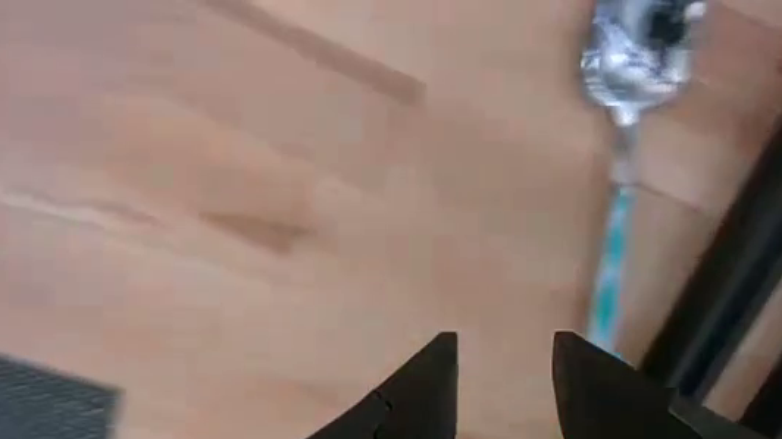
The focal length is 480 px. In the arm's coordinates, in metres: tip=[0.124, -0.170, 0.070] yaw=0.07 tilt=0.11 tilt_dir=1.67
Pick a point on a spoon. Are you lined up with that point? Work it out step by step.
Spoon: at (618, 175)
Where the gripper would land: (484, 261)
Error right in the picture ≈ 0.051 m
Error up in the picture ≈ 0.033 m
Picture right, in the arm's axes = (cos(yaw), sin(yaw)) = (cos(0.07), sin(0.07)) = (0.998, 0.070)
Picture up, in the arm's axes = (-sin(yaw), cos(yaw)) = (-0.070, 0.998)
Move = error right × picture right + error up × picture up = 0.051 × (0.998, 0.070) + 0.033 × (-0.070, 0.998) = (0.049, 0.037) m
New position = tip + move = (0.124, -0.170) + (0.049, 0.037) = (0.173, -0.133) m
Length of the move = √(0.049² + 0.037²) = 0.061 m
Lined up (within 0.02 m)? 0.061 ≥ 0.02, so no
